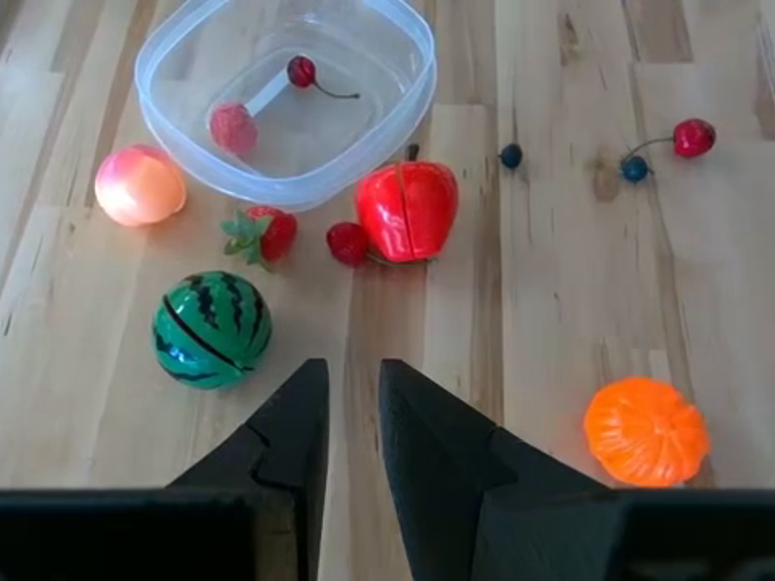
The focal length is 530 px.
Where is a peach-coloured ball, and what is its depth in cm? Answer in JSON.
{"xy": [139, 184], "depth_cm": 31.0}
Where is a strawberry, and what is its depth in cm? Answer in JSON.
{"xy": [263, 238], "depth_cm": 30.5}
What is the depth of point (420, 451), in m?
0.079
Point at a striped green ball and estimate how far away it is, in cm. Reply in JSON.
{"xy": [212, 328], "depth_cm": 25.0}
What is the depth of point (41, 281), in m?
0.332
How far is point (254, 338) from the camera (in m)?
0.263
